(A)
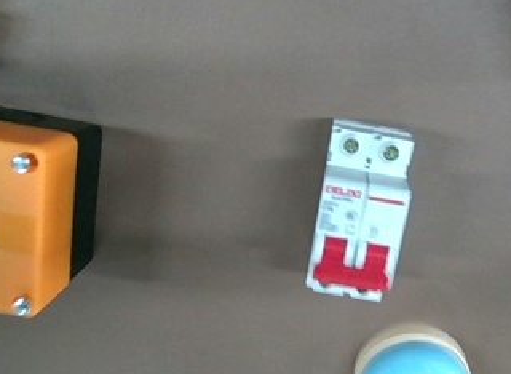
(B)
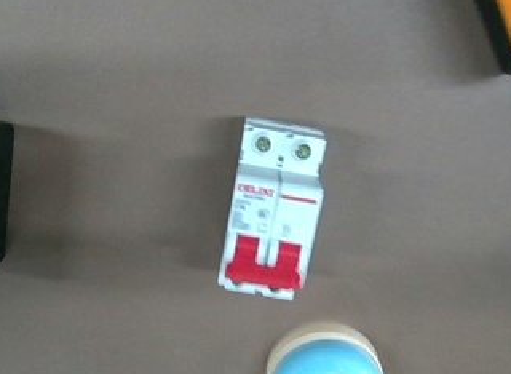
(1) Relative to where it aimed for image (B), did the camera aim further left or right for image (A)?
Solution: left
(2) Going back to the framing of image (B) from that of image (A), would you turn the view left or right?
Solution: right
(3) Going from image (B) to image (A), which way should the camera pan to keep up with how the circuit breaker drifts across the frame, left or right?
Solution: right
